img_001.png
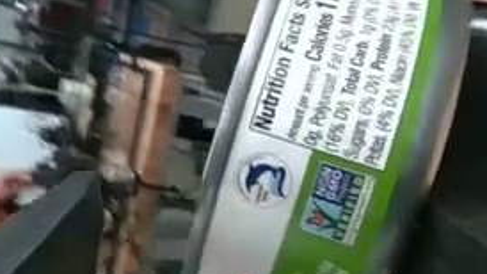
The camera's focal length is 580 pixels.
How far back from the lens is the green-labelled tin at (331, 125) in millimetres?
88 millimeters
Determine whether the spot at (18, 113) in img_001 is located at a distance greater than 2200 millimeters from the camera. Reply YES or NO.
YES
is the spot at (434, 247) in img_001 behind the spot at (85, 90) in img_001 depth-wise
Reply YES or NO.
NO
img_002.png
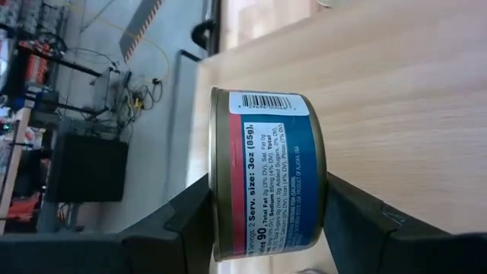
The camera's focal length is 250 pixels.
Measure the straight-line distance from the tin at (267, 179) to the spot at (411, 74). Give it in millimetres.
153 millimeters
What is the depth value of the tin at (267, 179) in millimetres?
85 millimeters
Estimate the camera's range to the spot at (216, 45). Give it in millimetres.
545 millimeters
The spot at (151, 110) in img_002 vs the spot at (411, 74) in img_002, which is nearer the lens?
the spot at (411, 74) in img_002
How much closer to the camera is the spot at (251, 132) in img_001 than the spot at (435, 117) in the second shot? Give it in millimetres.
70 millimeters
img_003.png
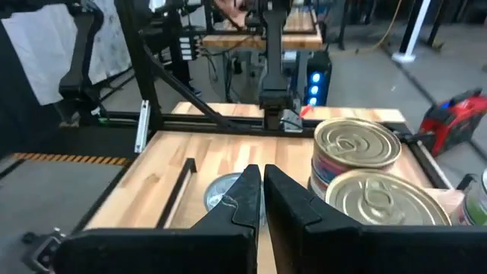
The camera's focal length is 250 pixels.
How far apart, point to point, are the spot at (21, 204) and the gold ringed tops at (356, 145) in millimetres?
2158 millimeters
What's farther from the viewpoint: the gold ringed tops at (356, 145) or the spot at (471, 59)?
the spot at (471, 59)
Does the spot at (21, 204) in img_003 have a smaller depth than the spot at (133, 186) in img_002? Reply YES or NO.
YES
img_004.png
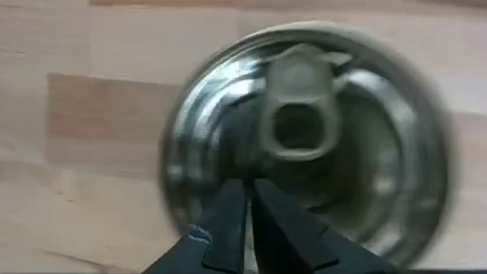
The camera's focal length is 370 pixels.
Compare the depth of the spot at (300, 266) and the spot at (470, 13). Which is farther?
the spot at (470, 13)
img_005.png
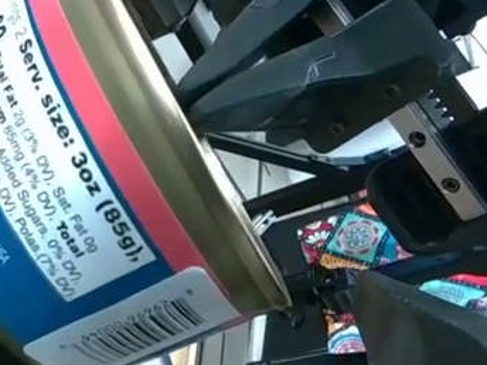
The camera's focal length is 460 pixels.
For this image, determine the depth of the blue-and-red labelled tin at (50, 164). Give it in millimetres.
68 millimeters
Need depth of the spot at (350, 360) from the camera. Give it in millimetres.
2475 millimeters
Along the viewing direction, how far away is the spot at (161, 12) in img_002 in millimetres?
2571 millimeters
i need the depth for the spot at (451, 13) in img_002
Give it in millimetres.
163 millimeters
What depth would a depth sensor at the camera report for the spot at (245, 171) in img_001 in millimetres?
90 millimeters
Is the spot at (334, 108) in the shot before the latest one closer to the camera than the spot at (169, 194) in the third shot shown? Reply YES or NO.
YES
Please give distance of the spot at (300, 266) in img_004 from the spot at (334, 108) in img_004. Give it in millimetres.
90 millimeters
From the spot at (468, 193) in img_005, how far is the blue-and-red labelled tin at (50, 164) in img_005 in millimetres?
157 millimeters
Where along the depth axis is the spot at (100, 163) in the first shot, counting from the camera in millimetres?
2171 millimeters
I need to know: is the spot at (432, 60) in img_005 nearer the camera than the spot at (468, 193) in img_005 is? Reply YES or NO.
YES
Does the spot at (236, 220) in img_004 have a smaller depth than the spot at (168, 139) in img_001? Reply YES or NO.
YES
